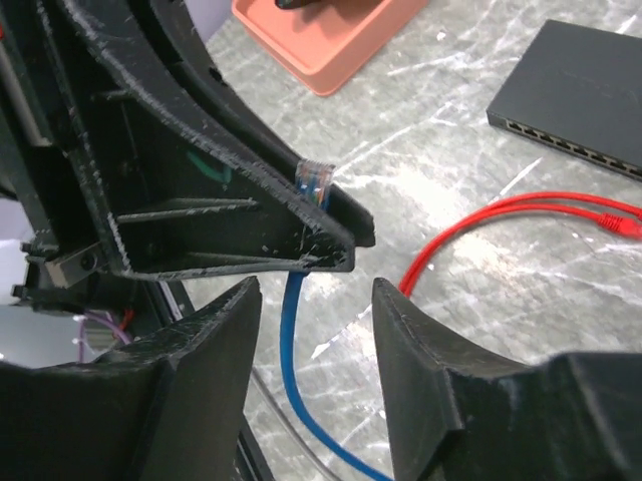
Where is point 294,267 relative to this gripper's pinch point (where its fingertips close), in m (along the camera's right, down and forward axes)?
(-0.006, -0.009, -0.012)

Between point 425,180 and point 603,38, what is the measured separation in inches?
7.36

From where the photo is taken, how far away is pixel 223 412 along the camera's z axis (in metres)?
0.099

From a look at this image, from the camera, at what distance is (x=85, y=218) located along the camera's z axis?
139mm

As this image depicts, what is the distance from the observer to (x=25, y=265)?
1.347ft

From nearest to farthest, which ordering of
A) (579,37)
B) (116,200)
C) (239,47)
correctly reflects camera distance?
(116,200) < (579,37) < (239,47)

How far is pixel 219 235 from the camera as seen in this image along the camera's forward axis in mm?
142

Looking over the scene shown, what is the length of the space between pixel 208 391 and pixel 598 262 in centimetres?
33.1

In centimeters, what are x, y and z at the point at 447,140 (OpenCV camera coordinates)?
(12.1, -9.9, 39.7)

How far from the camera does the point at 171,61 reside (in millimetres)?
129

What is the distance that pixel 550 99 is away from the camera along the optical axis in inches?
13.28

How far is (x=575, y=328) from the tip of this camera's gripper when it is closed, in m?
0.261

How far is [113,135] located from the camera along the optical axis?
128mm

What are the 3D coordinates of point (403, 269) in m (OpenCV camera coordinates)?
(0.073, 0.030, 0.384)

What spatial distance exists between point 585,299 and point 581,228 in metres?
0.058

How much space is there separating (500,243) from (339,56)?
0.271 metres

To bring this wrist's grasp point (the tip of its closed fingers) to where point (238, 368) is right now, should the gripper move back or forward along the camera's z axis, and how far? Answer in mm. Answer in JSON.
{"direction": "back", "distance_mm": 35}

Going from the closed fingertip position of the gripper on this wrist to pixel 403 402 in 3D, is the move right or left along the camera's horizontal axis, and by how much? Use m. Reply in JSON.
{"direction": "right", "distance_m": 0.022}

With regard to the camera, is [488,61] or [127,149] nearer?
[127,149]

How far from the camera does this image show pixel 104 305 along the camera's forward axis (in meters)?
0.505

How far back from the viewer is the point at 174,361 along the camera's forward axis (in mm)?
72

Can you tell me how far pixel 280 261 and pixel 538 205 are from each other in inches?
10.78

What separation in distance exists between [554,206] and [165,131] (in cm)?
30.9

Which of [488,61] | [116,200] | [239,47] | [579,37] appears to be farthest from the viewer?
[239,47]

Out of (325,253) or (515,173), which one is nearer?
(325,253)

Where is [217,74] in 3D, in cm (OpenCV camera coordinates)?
(-4.1, -6.0, 14.4)
